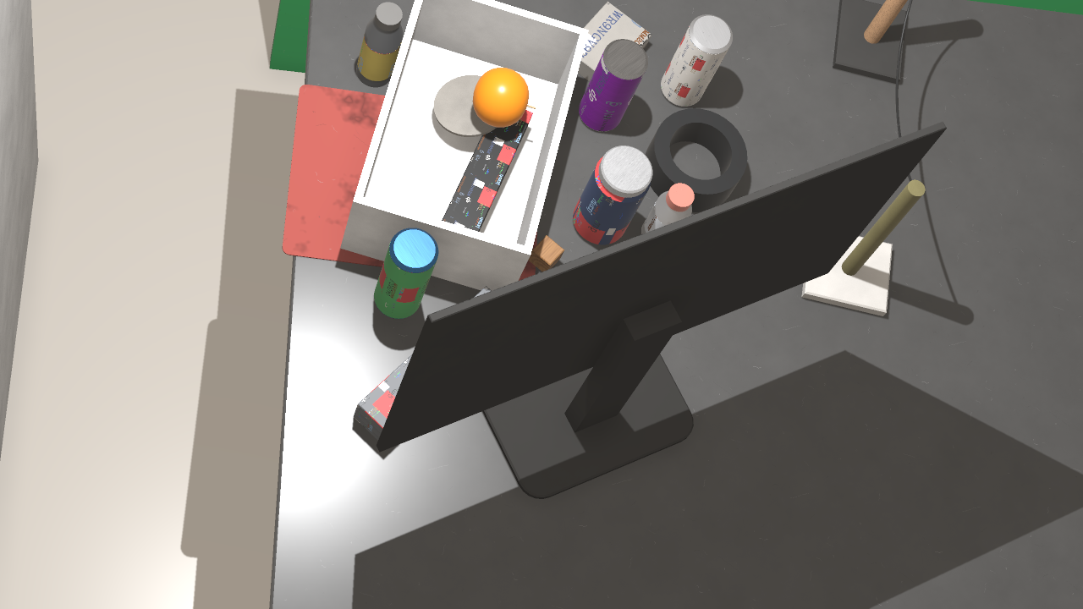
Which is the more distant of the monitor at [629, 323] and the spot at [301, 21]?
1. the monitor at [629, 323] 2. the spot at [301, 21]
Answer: 2. the spot at [301, 21]
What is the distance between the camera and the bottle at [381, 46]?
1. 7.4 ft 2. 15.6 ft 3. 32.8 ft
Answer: 1. 7.4 ft
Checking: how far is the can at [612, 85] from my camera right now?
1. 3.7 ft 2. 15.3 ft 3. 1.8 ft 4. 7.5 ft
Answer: 4. 7.5 ft
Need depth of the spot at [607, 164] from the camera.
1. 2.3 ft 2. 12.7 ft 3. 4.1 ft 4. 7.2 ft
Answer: 4. 7.2 ft
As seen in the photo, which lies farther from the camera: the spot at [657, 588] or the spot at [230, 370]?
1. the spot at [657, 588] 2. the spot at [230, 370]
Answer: 2. the spot at [230, 370]
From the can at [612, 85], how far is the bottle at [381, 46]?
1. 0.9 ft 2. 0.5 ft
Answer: 1. 0.9 ft
